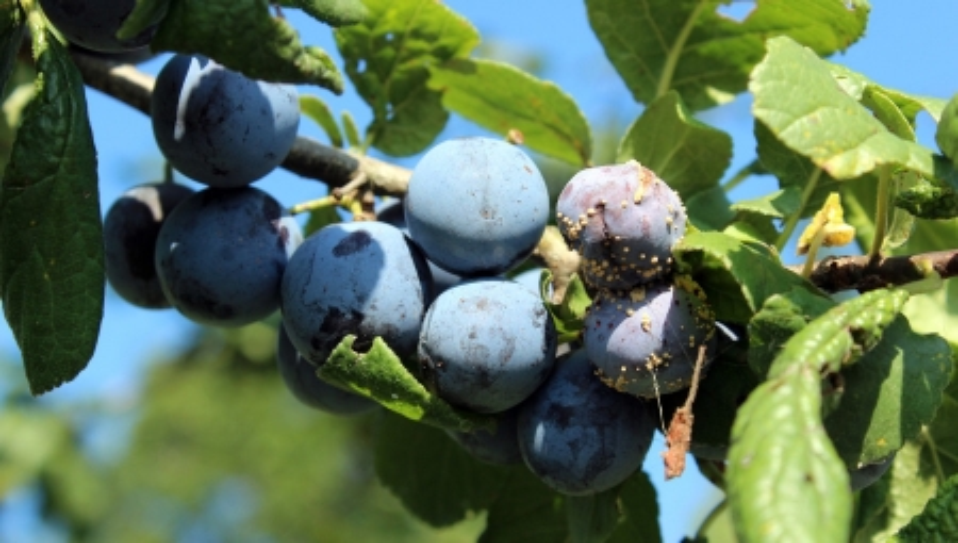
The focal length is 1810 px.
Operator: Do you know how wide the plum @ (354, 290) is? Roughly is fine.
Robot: approximately 3 centimetres
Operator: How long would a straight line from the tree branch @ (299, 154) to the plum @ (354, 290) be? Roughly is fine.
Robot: approximately 6 centimetres
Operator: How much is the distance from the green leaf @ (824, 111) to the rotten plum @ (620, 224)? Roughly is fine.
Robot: approximately 5 centimetres
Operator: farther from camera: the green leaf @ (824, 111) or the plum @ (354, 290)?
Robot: the plum
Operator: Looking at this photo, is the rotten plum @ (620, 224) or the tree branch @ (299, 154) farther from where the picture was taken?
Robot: the tree branch
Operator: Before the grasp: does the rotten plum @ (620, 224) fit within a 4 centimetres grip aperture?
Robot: yes
